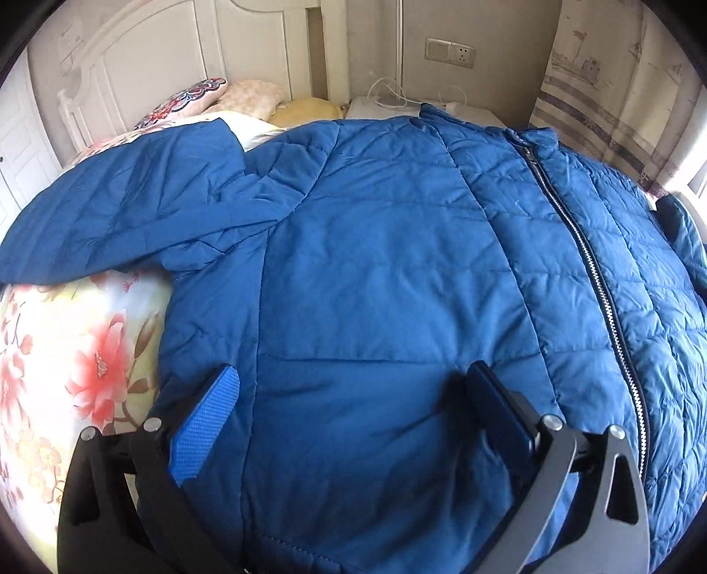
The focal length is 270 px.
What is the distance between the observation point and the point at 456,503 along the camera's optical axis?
0.070 metres

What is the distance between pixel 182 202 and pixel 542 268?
219mm

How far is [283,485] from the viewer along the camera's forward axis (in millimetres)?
78

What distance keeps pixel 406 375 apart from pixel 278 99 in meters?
0.921

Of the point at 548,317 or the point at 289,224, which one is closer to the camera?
the point at 548,317

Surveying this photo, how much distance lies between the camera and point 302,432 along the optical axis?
9.0 centimetres

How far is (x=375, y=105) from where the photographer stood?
2.332 ft

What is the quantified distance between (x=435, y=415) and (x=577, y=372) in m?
0.081

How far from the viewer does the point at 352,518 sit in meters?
0.070

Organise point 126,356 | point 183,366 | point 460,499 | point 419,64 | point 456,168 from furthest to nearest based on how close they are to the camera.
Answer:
1. point 419,64
2. point 456,168
3. point 126,356
4. point 183,366
5. point 460,499

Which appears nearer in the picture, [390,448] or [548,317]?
[390,448]

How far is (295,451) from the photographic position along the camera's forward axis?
8.6cm

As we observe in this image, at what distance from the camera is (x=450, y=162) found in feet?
0.630

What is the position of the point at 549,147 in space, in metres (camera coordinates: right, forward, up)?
(0.218, 0.211, 0.157)

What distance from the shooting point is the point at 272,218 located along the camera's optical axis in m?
0.148

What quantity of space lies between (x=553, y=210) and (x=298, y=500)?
9.60 inches

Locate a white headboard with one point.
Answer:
(186, 62)

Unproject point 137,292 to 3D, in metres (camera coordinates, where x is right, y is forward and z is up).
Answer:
(-0.153, 0.150, -0.002)

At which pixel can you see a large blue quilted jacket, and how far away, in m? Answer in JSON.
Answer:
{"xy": [376, 274], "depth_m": 0.133}
